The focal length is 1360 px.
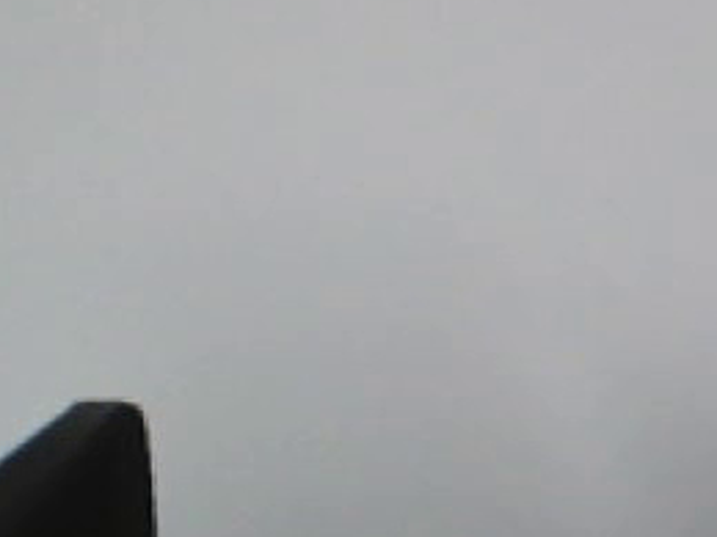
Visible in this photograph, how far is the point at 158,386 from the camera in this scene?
11.84 inches

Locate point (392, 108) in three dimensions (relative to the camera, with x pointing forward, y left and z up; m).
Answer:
(0.361, -0.009, 0.042)

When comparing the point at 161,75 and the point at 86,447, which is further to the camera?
the point at 161,75

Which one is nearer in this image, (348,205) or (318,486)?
(318,486)

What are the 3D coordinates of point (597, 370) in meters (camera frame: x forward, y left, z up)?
(0.298, -0.052, -0.023)

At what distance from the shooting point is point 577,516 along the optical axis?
27.4 cm

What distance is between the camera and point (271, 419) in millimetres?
294

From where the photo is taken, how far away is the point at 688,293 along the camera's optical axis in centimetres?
31.2

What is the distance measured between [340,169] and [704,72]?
10.8 centimetres

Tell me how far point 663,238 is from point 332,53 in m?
0.111

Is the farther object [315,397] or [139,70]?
[139,70]

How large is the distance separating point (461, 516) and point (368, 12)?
171 mm

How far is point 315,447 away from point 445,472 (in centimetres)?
2.7

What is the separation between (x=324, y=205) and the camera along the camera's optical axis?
0.336m

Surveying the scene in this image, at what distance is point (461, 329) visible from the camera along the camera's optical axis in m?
0.308

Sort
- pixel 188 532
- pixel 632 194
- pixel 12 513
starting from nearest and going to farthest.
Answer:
pixel 12 513, pixel 188 532, pixel 632 194

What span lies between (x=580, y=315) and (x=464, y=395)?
0.035 meters

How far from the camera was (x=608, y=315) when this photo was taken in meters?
0.309

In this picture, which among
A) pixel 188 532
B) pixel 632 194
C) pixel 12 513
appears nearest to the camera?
pixel 12 513

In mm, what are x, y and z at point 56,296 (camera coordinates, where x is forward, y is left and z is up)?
(319, 67, -6)

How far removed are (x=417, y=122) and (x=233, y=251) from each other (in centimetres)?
6.4

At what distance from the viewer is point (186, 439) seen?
29.2 centimetres

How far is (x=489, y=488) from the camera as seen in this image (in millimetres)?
280
